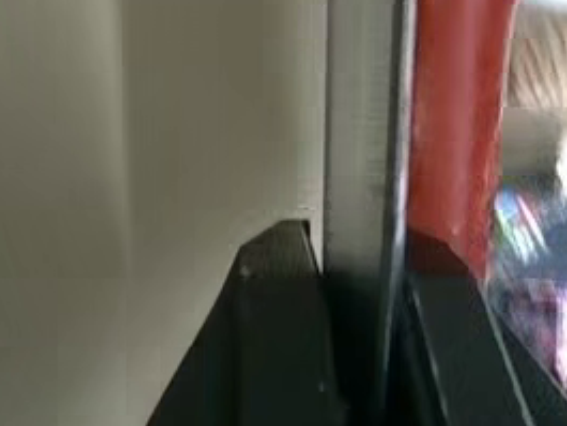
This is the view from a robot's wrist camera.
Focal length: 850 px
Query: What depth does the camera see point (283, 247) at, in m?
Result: Around 0.08 metres.
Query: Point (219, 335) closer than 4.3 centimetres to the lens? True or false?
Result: False.
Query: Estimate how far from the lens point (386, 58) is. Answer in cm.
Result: Around 7 centimetres.
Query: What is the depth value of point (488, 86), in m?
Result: Around 0.09 metres.
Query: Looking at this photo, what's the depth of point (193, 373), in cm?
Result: Around 7 centimetres.
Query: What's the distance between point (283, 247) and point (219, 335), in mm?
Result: Around 12 millimetres.
